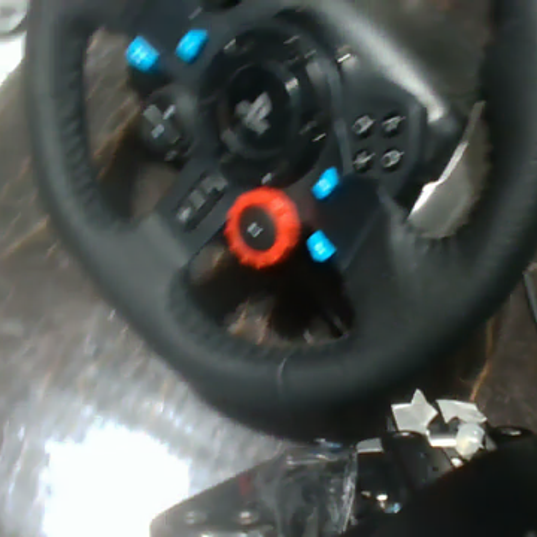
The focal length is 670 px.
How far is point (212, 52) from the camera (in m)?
0.316
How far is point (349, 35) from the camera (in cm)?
34.8
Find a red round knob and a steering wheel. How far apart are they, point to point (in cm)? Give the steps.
Red round knob: pixel (263, 230), depth ~ 31.2 cm
Steering wheel: pixel (309, 120), depth ~ 29.9 cm
Gap in the image plane ~ 5.3 cm
Depth gap = 31.2 - 29.9 = 1.3 cm
Straight-line distance = sqrt(gap in the image plane**2 + depth gap**2) = sqrt(5.3**2 + 1.3**2) = 5.5 cm
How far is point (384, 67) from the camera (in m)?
0.345
